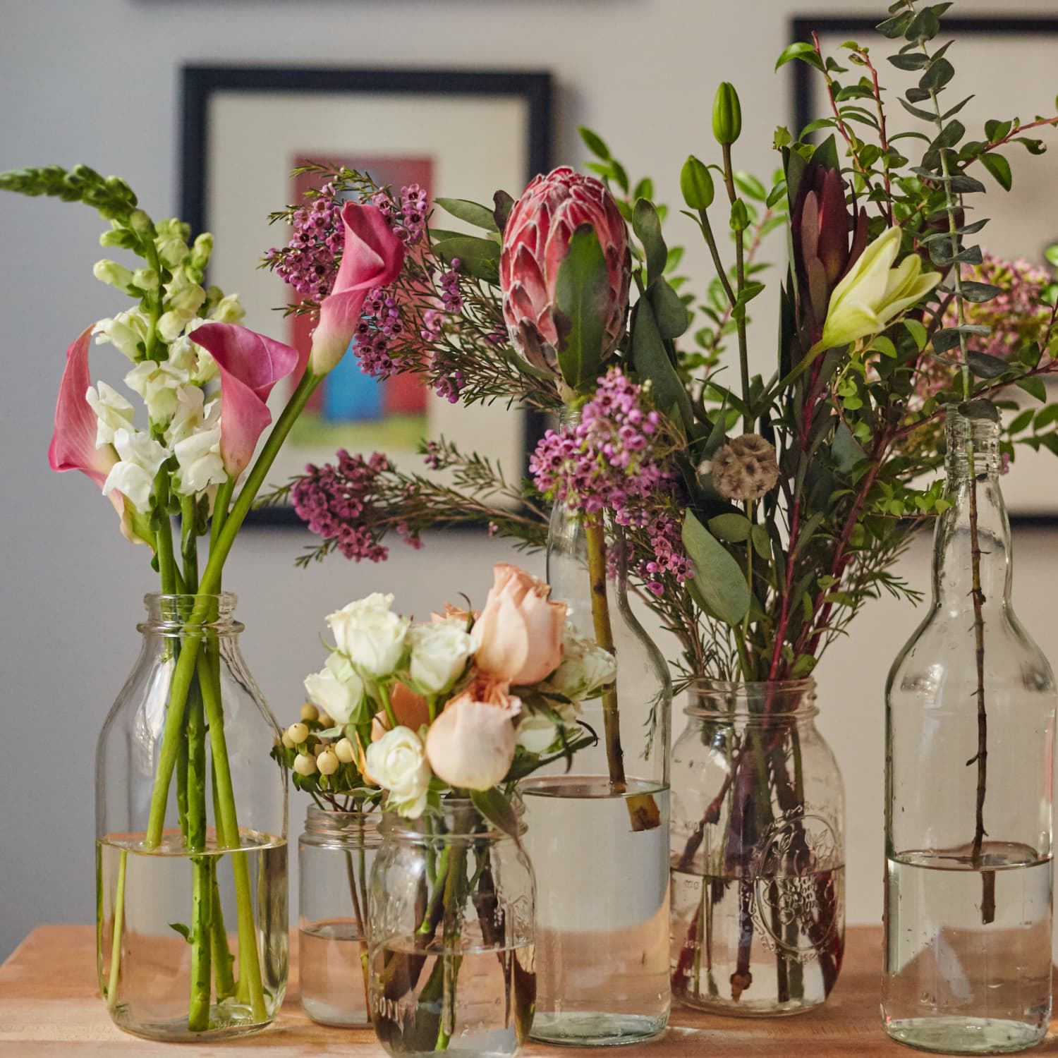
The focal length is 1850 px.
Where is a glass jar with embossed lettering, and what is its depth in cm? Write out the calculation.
Pixel: (757, 850)
Edge pixels: (753, 685), (757, 1016)
Size in the image = sqrt((757 - 753)**2 + (1016 - 685)**2) = 331 px
Actual size ~ 16.3 cm
Distance = focal length * actual size / size in the image = 1850 * 16.3 / 331 = 91.1 cm
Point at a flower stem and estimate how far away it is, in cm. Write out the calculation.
Pixel: (605, 645)
Edge pixels: (592, 524), (618, 793)
Size in the image = sqrt((618 - 592)**2 + (793 - 524)**2) = 270 px
Actual size ~ 12.9 cm
Distance = focal length * actual size / size in the image = 1850 * 12.9 / 270 = 88.4 cm
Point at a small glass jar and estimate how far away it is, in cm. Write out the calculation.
Pixel: (190, 836)
Edge pixels: (187, 594), (194, 1039)
Size in the image = sqrt((194 - 187)**2 + (1039 - 594)**2) = 445 px
Actual size ~ 21.3 cm
Distance = focal length * actual size / size in the image = 1850 * 21.3 / 445 = 88.6 cm
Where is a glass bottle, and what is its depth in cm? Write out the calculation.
Pixel: (601, 821)
Edge pixels: (601, 1041), (609, 529)
Size in the image = sqrt((609 - 601)**2 + (1041 - 529)**2) = 512 px
Actual size ~ 24.4 cm
Distance = focal length * actual size / size in the image = 1850 * 24.4 / 512 = 88.2 cm
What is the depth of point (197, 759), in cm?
88.2
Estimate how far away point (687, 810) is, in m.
0.925
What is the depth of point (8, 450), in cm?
146.2
